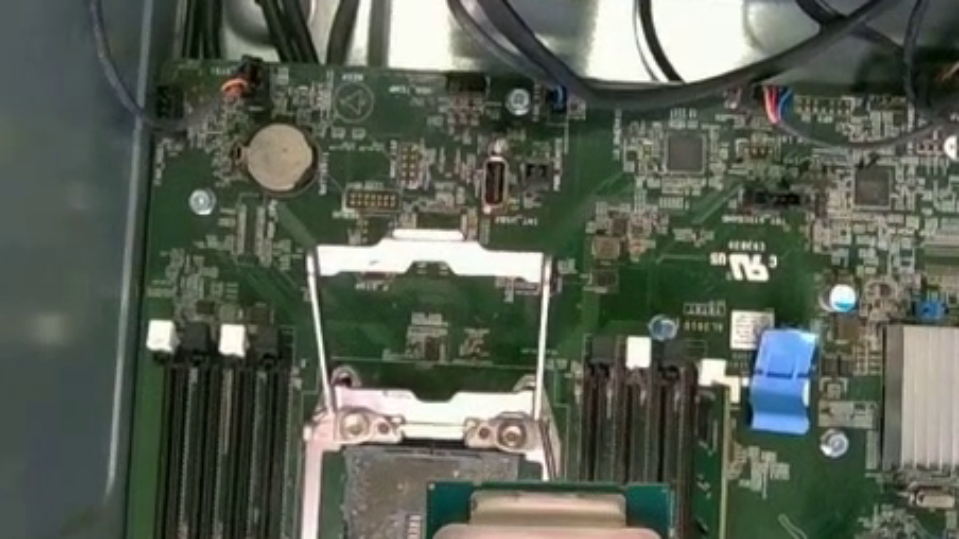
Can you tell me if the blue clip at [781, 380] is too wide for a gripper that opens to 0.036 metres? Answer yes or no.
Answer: no
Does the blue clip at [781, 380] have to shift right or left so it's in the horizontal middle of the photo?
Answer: left
